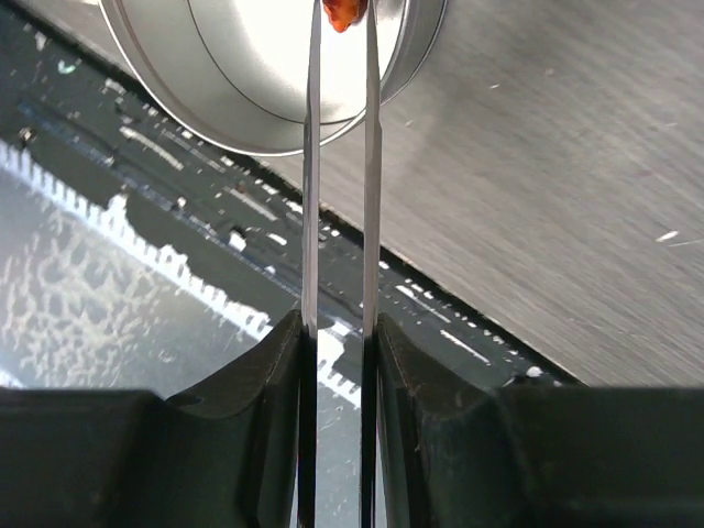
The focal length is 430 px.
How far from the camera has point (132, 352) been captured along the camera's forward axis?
0.417 m

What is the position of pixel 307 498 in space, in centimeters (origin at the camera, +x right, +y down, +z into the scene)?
(-1.1, 6.3, 11.7)

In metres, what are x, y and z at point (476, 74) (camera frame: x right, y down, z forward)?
(0.061, -0.091, 0.200)

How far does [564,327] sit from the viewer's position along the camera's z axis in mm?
250

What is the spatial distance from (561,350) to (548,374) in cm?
2.1

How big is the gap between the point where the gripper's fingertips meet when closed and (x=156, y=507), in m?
0.111

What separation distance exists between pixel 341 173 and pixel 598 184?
5.22 inches

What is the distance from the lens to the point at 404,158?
0.233 metres

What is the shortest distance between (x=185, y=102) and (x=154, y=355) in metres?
0.277

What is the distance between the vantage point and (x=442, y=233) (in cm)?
24.7

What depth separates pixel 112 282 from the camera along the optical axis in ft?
1.220

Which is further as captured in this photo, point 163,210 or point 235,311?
point 235,311

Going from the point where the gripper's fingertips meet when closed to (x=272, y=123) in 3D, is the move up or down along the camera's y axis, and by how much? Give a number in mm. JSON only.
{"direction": "up", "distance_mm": 92}

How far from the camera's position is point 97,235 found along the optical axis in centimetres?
34.9

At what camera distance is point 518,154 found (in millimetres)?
212

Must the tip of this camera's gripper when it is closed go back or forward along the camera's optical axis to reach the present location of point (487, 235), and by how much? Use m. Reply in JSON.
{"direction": "forward", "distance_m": 0.089}

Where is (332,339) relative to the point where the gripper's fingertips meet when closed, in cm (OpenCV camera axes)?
(-0.8, 3.3, 16.6)

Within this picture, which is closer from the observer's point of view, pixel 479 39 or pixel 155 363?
pixel 479 39

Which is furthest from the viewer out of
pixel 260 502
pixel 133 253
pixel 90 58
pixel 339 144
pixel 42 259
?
pixel 42 259

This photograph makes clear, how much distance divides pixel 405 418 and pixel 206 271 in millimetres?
284

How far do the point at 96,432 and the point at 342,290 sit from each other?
261 millimetres

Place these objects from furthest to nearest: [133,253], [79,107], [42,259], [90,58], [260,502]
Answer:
[42,259]
[133,253]
[79,107]
[90,58]
[260,502]

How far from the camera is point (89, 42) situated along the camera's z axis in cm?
26.4

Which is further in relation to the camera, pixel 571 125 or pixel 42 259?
pixel 42 259

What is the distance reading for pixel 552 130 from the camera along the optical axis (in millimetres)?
201

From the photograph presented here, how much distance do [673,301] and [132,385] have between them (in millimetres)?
466

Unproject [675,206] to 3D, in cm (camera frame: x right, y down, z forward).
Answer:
(15.4, -2.9, 19.9)
